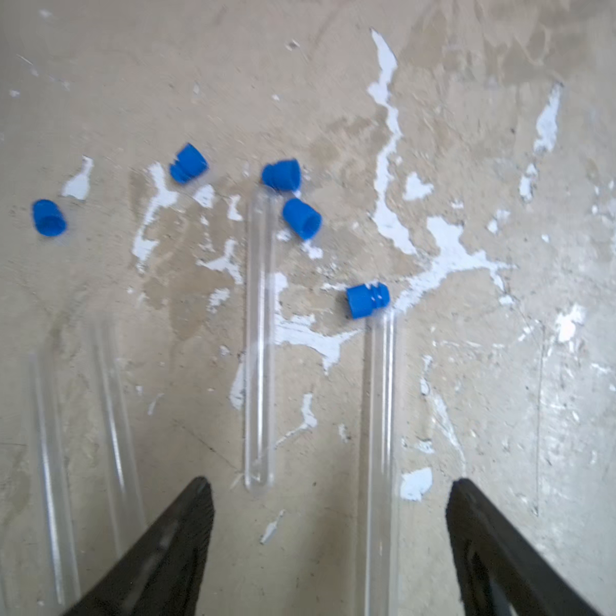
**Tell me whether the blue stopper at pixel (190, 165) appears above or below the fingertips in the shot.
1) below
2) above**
2

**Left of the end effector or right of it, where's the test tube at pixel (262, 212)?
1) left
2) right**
1

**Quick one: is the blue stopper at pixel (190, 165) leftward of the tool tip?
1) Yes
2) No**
1

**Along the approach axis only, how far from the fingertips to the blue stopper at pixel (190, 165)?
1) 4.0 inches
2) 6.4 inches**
2

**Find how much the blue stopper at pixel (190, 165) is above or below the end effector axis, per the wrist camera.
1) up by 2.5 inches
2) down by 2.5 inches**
1

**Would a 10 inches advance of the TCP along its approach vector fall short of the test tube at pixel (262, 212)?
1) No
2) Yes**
1

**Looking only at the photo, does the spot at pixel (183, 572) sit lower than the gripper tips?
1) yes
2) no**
1

